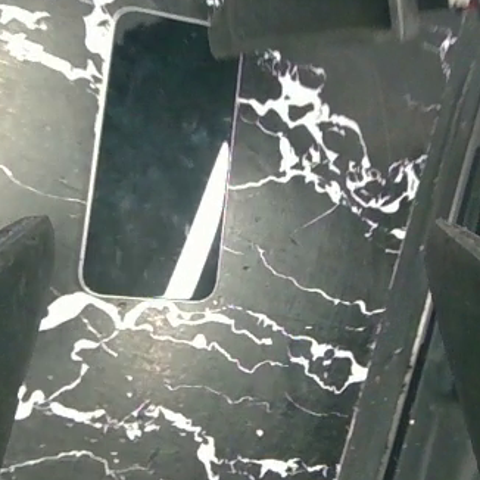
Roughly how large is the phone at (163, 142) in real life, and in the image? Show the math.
True span: about 14.7 cm
Endpoints: (146, 296), (177, 19)
Apparent span = sqrt((177 - 146)^2 + (296 - 19)^2) = 279 px
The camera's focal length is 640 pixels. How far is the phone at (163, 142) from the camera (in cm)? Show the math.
Distance from the camera = focal length * true span / apparent span = 640 * 14.7 / 279 = 33.7 cm
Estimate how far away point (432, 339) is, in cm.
38.6
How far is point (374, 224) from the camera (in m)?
0.38
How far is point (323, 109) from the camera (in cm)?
37.4
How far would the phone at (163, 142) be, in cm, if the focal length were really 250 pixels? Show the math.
Distance from the camera = focal length * true span / apparent span = 250 * 14.7 / 279 = 13.2 cm
